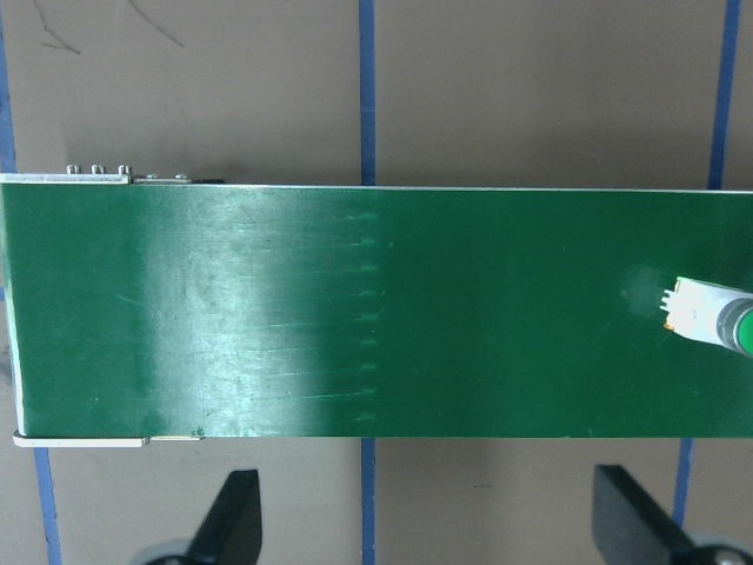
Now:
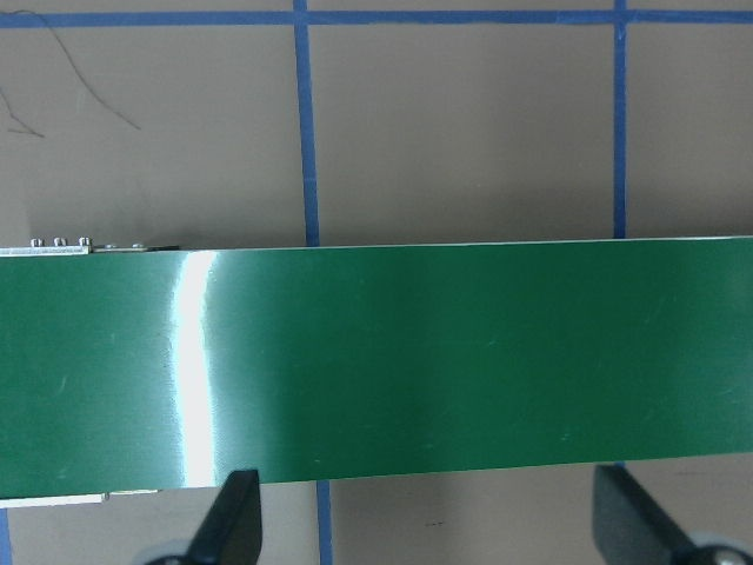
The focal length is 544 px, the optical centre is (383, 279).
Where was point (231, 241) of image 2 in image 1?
[279, 177]
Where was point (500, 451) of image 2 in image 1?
[567, 419]
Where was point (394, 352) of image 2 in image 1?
[457, 306]
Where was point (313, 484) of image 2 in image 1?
[356, 438]
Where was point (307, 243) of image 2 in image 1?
[362, 181]
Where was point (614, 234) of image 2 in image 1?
[708, 184]
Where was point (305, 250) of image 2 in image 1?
[363, 188]
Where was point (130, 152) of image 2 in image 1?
[172, 73]
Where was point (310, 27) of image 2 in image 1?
out of view
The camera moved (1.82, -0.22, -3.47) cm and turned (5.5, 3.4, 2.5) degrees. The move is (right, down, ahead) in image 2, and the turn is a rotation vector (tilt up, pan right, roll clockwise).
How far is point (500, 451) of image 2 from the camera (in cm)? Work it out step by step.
Match in image 1: (567, 419)
Lens distortion: small
With the camera's turn undone = (567, 419) rotated by (-5.5, -3.4, -2.5) degrees = (544, 465)
Shift in x = 544 - 500 = 44 px
Pixels from centre = 544 - 383 = 161 px
Depth = (focal length · move right - pixels from centre · move ahead) / shift = (544 · 1.82 - 161 · (-3.47)) / 44 = (990.08 - (-558.67)) / 44 = 1548.75 / 44 = 35.2 cm
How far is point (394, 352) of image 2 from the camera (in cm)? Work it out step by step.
Match in image 1: (457, 306)
Lens distortion: small
With the camera's turn undone = (457, 306) rotated by (-5.5, -3.4, -2.5) degrees = (427, 356)
Shift in x = 427 - 394 = 33 px
Pixels from centre = 427 - 383 = 44 px
Depth = (focal length · move right - pixels from centre · move ahead) / shift = (544 · 1.82 - 44 · (-3.47)) / 33 = (990.08 - (-152.68)) / 33 = 1142.76 / 33 = 34.6 cm
